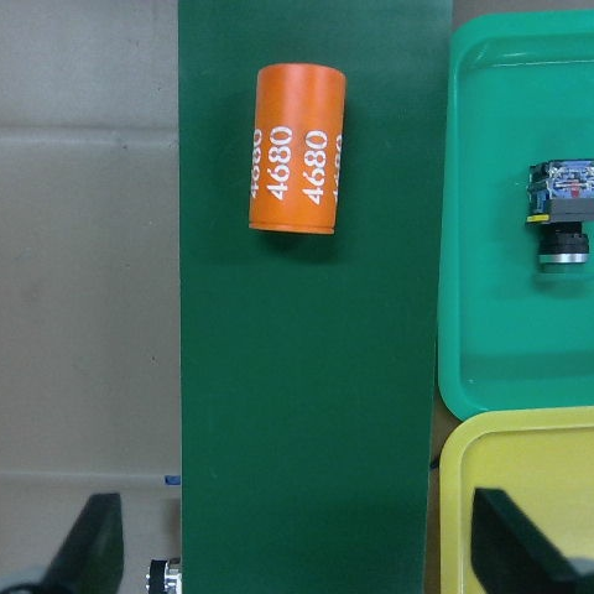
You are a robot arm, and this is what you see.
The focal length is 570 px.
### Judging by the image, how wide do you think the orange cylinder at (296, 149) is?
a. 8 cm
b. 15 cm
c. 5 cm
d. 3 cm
c. 5 cm

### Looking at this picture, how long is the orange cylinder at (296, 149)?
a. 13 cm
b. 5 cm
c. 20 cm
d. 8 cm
d. 8 cm

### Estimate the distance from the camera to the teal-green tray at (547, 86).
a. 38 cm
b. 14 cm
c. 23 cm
a. 38 cm

